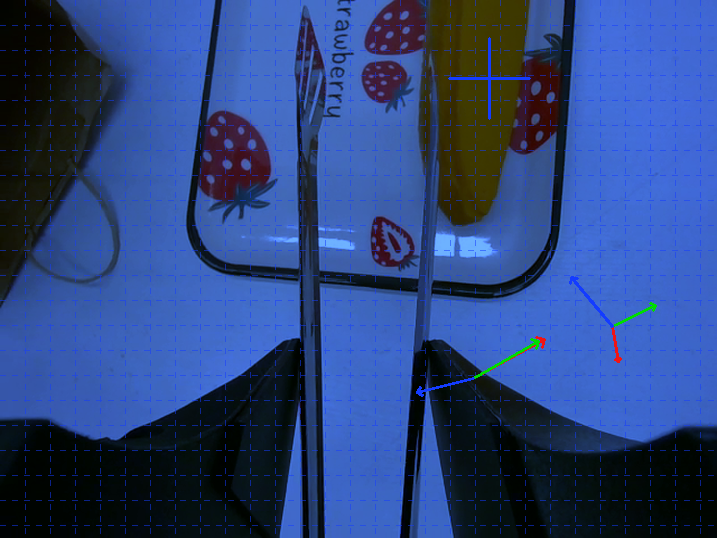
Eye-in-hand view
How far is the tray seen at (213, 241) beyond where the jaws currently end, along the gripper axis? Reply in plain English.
About 6.1 in, forward only.
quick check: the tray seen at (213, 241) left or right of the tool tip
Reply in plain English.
left
